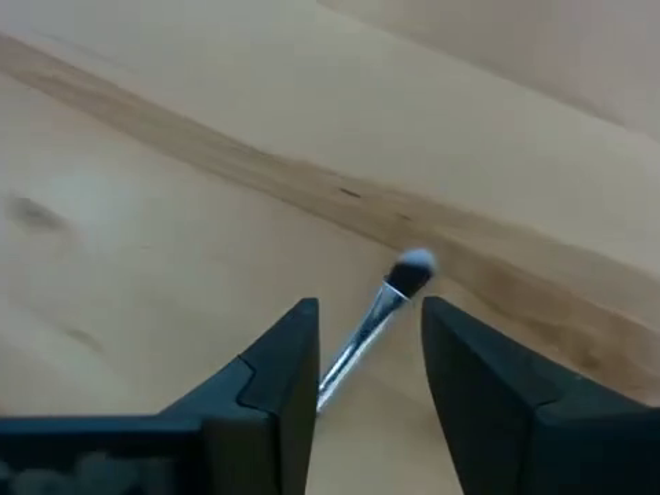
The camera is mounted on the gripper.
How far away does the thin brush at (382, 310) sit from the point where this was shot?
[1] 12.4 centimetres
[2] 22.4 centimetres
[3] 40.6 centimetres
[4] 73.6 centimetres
[1]
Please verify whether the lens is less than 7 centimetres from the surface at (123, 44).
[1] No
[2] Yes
[1]
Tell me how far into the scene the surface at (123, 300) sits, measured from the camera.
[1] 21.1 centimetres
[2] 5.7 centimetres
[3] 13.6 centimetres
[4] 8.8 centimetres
[3]
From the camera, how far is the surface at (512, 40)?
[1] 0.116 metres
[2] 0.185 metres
[1]
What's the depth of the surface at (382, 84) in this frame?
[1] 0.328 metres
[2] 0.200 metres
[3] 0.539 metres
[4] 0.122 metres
[4]
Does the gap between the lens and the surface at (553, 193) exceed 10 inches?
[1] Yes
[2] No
[2]
